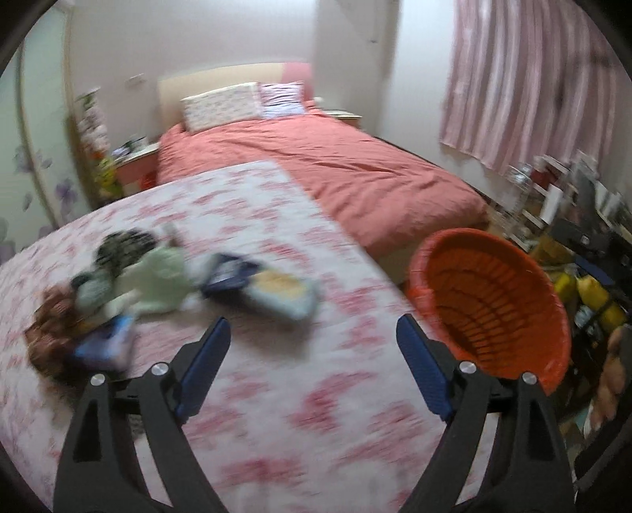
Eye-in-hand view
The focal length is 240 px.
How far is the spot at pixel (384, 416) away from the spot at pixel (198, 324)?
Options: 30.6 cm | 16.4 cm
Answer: 16.4 cm
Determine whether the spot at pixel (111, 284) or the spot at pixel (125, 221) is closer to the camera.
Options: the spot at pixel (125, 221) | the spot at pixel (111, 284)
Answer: the spot at pixel (111, 284)
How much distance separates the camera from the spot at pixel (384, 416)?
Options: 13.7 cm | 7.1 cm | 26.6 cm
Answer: 13.7 cm
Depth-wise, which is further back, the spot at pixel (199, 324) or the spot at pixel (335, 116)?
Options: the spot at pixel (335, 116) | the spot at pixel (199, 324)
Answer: the spot at pixel (335, 116)
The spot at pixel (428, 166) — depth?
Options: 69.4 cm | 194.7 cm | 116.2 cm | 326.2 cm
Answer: 116.2 cm
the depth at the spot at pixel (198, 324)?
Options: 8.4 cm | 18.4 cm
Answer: 18.4 cm
